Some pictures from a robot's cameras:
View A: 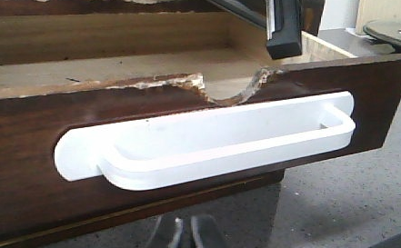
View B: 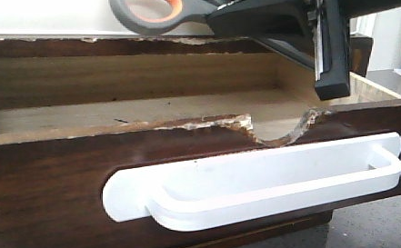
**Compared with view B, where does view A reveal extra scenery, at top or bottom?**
Bottom

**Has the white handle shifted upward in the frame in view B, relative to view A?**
No

